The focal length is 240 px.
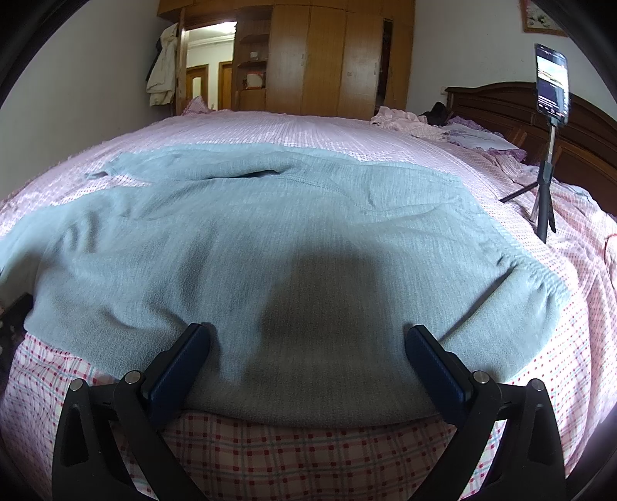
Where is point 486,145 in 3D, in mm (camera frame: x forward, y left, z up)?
(803, -845, 545)

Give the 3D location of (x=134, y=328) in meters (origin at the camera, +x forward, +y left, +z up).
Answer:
(0.085, 0.081, -0.032)

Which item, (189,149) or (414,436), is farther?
(189,149)

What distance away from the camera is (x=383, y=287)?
123 mm

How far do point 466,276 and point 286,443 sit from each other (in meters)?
0.14

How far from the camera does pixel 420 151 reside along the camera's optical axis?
1.573 feet

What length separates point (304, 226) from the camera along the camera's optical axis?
0.16 metres

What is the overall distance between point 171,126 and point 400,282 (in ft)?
2.78

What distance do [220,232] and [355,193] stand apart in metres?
0.13

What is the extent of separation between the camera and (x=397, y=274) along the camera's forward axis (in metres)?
0.13

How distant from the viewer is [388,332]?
0.10m

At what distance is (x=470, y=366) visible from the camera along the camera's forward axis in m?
0.08

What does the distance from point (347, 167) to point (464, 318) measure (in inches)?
7.91

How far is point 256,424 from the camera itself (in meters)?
0.07

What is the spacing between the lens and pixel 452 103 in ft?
4.59

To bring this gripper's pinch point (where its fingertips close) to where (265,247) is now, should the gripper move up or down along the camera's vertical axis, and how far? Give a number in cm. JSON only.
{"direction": "up", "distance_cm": 4.3}

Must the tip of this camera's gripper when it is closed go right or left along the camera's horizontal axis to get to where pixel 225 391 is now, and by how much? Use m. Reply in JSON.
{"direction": "left", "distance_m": 0.033}

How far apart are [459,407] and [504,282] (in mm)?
115

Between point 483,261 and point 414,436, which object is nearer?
point 414,436

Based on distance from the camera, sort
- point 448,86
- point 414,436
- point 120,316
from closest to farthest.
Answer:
1. point 414,436
2. point 120,316
3. point 448,86

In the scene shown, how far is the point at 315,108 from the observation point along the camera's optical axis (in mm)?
2271

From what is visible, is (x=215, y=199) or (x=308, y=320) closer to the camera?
(x=308, y=320)

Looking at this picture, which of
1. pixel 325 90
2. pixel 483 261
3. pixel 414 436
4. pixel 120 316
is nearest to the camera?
pixel 414 436

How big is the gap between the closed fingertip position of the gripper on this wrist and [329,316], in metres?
0.03

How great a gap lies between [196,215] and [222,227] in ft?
0.10

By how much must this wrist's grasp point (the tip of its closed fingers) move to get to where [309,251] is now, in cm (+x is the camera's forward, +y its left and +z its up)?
(1.0, 0.1, 4.1)

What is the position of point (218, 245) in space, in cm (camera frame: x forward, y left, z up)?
(13.3, 5.3, 0.8)
